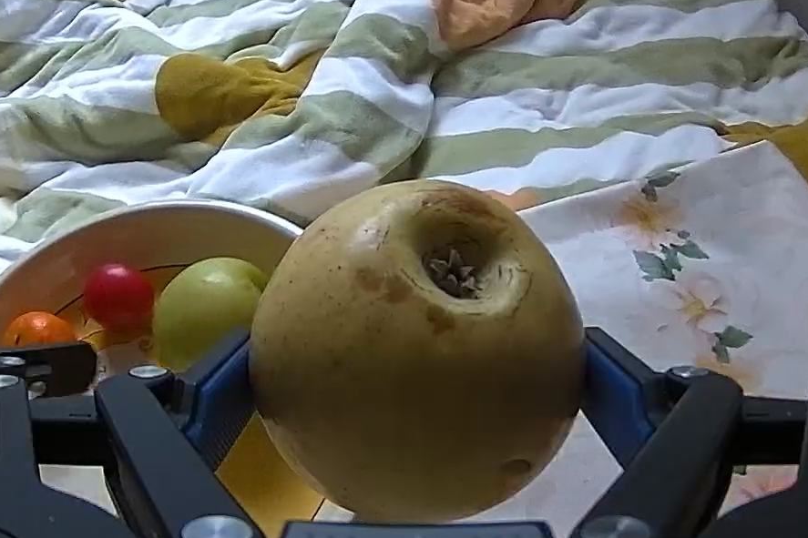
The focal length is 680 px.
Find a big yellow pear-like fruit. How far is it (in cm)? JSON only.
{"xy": [419, 346], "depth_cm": 10.1}
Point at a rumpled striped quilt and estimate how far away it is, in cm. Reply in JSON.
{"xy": [223, 73], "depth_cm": 65.6}
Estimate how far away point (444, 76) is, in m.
0.720
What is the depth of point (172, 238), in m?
0.295
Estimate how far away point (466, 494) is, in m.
0.106
